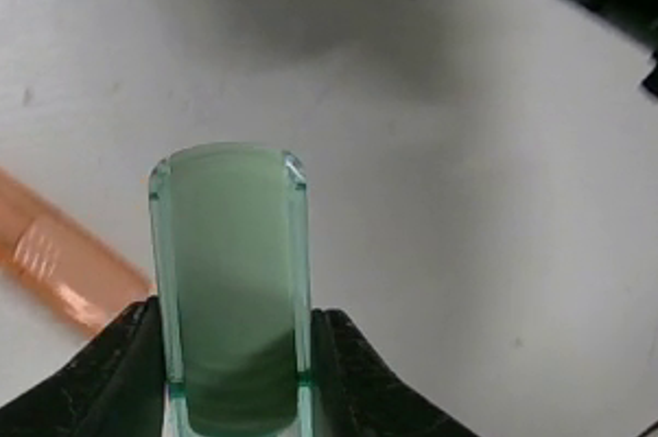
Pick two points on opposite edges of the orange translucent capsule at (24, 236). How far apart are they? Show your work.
Real span ≈ 2.5 cm
Edge pixels: (1, 267), (50, 205)
Span in the image = √((50 - 1)² + (267 - 205)²) = 79 px
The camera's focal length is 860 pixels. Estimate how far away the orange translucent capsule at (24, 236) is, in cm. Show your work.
Distance = focal length · real span / span in the image = 860 · 2.5 / 79 = 27.2 cm
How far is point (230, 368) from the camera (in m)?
0.136
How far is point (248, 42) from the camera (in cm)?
33.5
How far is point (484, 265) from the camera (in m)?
0.411
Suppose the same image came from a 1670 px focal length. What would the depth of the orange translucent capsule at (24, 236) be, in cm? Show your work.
Distance = focal length · real span / span in the image = 1670 · 2.5 / 79 = 52.8 cm
